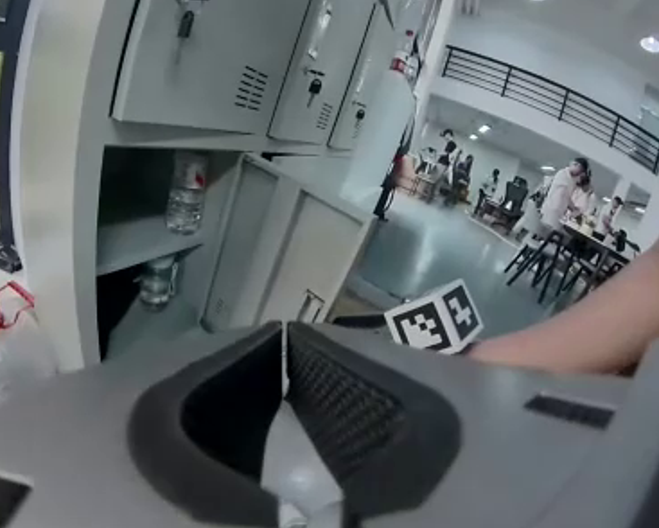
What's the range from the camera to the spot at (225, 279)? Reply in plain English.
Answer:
Maybe 55.9 cm.
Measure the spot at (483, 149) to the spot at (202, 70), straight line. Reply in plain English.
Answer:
It's about 593.8 cm.
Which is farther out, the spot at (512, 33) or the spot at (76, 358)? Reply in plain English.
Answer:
The spot at (512, 33) is the farther one.
